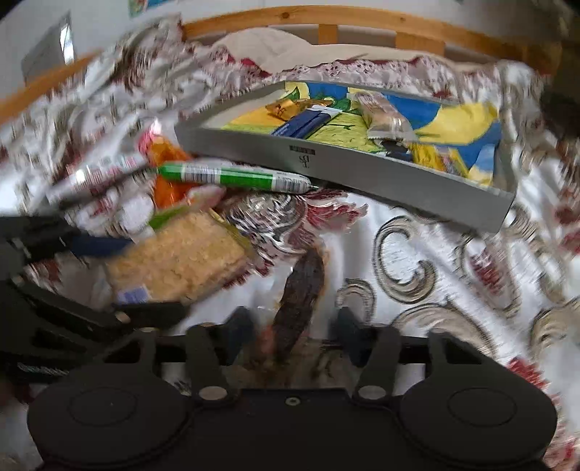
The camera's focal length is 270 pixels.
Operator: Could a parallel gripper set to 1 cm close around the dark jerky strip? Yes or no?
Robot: no
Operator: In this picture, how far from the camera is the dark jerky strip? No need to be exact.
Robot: 17 cm
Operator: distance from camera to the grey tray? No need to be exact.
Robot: 17 cm
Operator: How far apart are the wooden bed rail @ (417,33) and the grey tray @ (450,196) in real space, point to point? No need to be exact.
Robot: 55 cm
